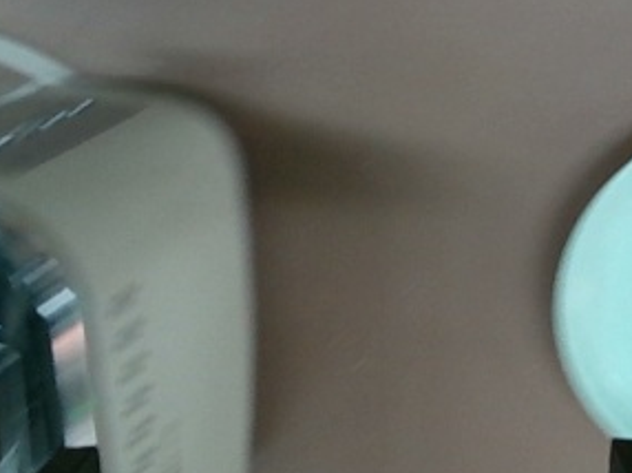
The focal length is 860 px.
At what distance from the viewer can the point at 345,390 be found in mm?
482

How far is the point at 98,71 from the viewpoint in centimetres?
44.6

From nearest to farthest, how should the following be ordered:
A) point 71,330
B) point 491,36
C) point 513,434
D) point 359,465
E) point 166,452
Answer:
point 71,330
point 166,452
point 491,36
point 513,434
point 359,465

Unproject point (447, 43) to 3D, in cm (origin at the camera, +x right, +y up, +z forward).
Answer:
(6.3, 9.2, 39.8)

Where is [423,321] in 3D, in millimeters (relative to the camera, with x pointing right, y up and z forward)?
(57, -44, 456)

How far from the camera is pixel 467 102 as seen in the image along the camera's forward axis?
0.407 meters

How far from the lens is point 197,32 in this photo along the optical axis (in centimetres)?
42.6

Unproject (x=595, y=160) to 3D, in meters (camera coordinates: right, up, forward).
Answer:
(0.136, 0.037, 0.402)

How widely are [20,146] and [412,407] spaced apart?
0.827ft

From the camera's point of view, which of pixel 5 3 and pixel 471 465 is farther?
pixel 471 465

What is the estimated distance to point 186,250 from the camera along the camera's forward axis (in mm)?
369

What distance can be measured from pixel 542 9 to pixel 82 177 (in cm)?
21.5

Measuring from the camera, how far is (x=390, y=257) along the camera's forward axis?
0.447 metres

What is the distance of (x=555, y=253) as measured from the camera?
1.392 feet

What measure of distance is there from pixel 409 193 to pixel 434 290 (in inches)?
2.14

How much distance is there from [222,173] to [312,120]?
0.053 meters

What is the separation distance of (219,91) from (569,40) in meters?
0.175

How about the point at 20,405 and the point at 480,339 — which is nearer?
the point at 20,405

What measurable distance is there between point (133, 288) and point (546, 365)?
0.756 ft

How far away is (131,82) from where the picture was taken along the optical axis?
1.454ft

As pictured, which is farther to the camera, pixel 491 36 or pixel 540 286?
pixel 540 286

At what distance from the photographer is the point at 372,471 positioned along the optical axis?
1.635 feet

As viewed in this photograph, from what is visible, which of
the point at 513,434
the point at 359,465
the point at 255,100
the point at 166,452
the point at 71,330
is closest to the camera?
the point at 71,330
